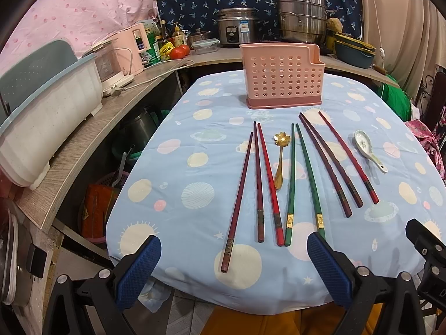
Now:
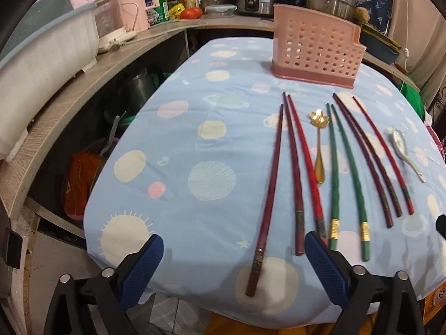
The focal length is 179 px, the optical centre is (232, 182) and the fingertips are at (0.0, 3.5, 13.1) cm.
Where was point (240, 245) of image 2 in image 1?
[216, 237]
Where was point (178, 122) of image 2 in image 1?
[173, 156]
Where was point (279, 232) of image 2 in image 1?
[245, 226]
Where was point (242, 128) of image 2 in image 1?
[220, 155]
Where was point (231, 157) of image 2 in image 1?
[211, 178]
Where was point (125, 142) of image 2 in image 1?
[134, 174]
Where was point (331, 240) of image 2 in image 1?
[286, 229]
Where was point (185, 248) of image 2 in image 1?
[180, 242]
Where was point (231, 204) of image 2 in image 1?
[212, 210]
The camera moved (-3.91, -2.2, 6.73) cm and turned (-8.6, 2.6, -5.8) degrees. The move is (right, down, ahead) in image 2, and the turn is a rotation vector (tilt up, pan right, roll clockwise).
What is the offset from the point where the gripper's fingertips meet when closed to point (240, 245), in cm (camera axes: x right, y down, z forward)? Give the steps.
Same point in image 1: (216, 237)
Lens distortion: small
With the camera's turn undone = (216, 237) rotated by (8.6, -2.6, 5.8) degrees = (204, 207)
Disparity in y = 207 − 245 = -38 px
Pixels from centre = 207 − 182 = 25 px
Depth = (focal length × move down − pixels from centre × move ahead) / disparity = (179 × (-2.2) − 25 × 6.73) / (-38) = (-393.8 − 168.25) / (-38) = -562.05 / (-38) = 14.8 cm
Right of the camera ≈ 0.6 cm
Down from the camera ≈ 5.5 cm
Offset = (right, down, depth) − fingertips = (0.6, 5.5, 14.8) − (0.0, 3.5, 13.1) = (0.6, 2.0, 1.7) cm
Between the fingers? no
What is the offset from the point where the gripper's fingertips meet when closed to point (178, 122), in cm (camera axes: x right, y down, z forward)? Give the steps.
Same point in image 1: (173, 156)
Lens distortion: small
With the camera's turn undone = (173, 156) rotated by (8.6, -2.6, 5.8) degrees = (166, 120)
Disparity in x = 166 − 178 = -12 px
Pixels from centre = 166 − 232 = -66 px
Depth = (focal length × move right − pixels from centre × move ahead) / disparity = (179 × (-3.91) − (-66) × 6.73) / (-12) = (-699.89 − (-444.18)) / (-12) = -255.71 / (-12) = 21.3 cm
Right of the camera ≈ -6.9 cm
Down from the camera ≈ -7.7 cm
Offset = (right, down, depth) − fingertips = (-6.9, -7.7, 21.3) − (0.0, 3.5, 13.1) = (-6.9, -11.2, 8.2) cm
Between the fingers? no
